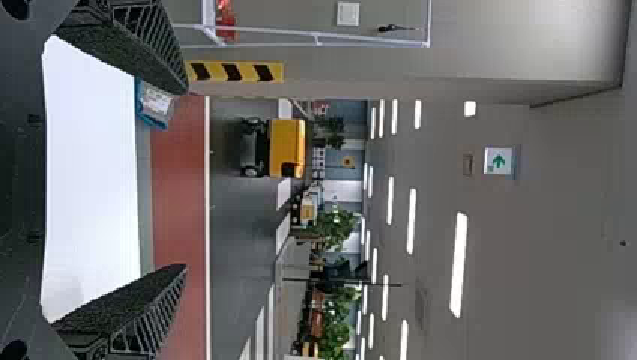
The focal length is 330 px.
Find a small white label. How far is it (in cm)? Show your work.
Location: (498, 155)
Opposite edges: (486, 162), (513, 162)
Span in the image = 513 - 486 = 27 px
True span: about 22.7 cm
Distance = focal length * true span / span in the image = 330 * 22.7 / 27 = 277.4 cm
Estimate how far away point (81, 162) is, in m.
0.40
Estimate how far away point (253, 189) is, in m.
4.75
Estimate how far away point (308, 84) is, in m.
2.09
